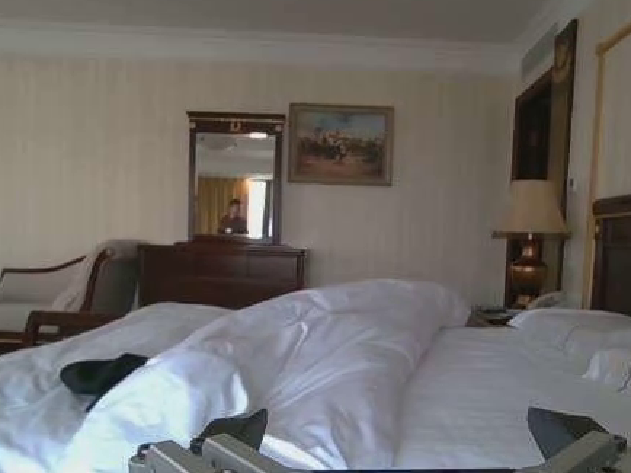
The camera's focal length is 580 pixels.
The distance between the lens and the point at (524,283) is 10.2ft.
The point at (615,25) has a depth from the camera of 9.0ft.
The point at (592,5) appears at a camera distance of 10.0ft.
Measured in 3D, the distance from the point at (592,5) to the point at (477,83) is 4.6ft.
